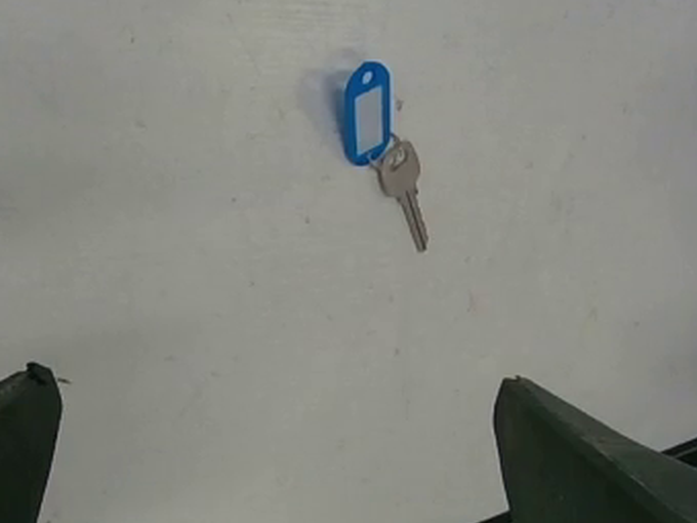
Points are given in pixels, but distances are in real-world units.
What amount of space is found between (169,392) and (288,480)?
77mm

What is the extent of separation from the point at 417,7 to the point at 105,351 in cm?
20.1

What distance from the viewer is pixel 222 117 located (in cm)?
31.2

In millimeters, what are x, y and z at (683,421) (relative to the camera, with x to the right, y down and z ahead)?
(227, 109, 556)

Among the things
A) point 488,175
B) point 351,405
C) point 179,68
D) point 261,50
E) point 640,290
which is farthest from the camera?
point 640,290

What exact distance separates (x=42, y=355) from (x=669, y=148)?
384 mm

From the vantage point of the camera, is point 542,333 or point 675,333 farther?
point 675,333

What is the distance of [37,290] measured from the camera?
0.277 meters

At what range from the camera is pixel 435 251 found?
1.284 feet

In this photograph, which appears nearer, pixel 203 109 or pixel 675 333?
pixel 203 109

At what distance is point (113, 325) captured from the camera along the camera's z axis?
0.296m

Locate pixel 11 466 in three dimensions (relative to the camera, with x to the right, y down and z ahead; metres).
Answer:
(-0.053, 0.032, 0.123)

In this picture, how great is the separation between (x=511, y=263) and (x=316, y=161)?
0.136 meters

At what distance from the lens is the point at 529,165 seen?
1.387 ft

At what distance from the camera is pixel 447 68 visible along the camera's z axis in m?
0.380

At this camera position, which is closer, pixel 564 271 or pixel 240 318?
pixel 240 318

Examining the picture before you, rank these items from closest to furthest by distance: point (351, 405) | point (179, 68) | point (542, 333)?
point (179, 68) → point (351, 405) → point (542, 333)

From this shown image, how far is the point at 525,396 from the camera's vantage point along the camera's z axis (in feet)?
0.434

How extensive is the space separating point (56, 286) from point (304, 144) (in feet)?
0.384

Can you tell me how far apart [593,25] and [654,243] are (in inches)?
5.58

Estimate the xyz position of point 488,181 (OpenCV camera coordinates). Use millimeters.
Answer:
(69, -39, 406)

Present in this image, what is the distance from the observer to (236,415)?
1.096ft

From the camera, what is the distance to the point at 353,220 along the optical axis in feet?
1.174
